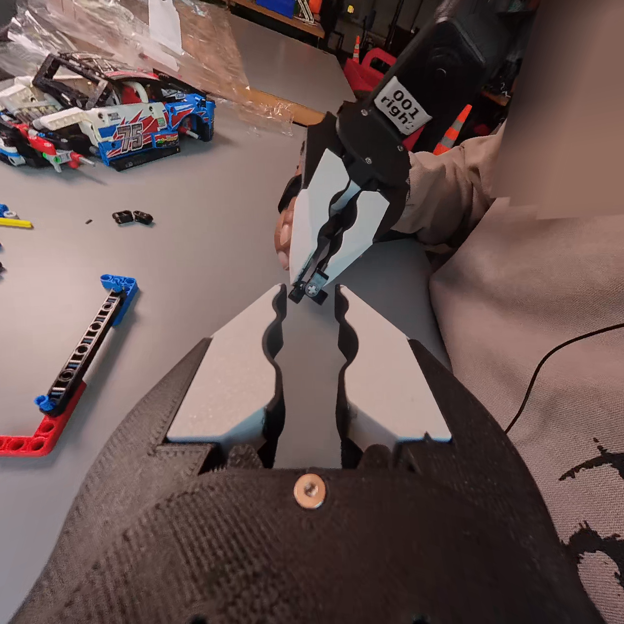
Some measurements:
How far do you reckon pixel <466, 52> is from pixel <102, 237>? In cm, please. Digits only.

28.9

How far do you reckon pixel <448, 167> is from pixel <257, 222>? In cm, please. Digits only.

25.5

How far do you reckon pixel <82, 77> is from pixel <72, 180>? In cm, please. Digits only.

12.3

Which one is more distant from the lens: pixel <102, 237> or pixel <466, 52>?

pixel <102, 237>

